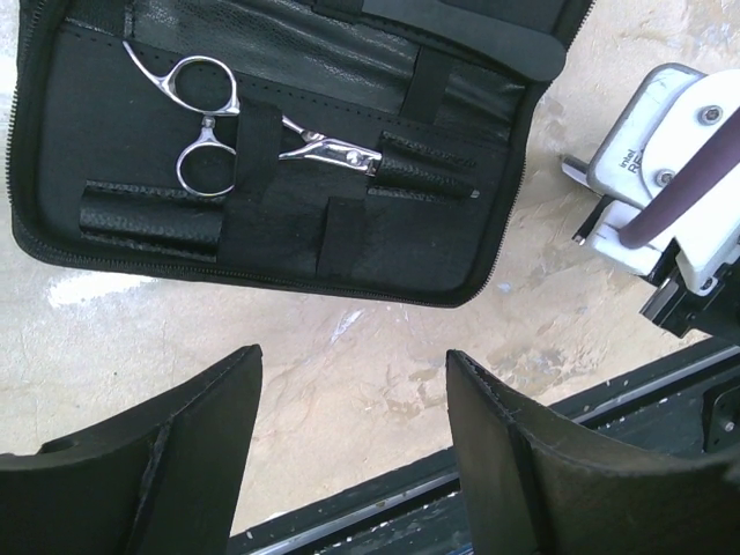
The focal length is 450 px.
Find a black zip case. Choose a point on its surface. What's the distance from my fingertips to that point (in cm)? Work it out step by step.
Where the fingertips would meet: pixel (352, 355), depth ≈ 14.8 cm
Black zip case: pixel (393, 266), depth ≈ 23.6 cm
Ahead = object depth - fingertip depth = 23.6 - 14.8 = 8.8 cm
Right of the fingertips ≈ 1.7 cm
Down from the fingertips ≈ -3.2 cm
Total distance = sqrt(ahead^2 + right^2 + down^2) = sqrt(8.8^2 + 1.7^2 + (-3.2)^2) = 9.5 cm
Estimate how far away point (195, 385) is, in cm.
10.5
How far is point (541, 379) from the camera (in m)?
0.318
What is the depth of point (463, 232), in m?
0.244
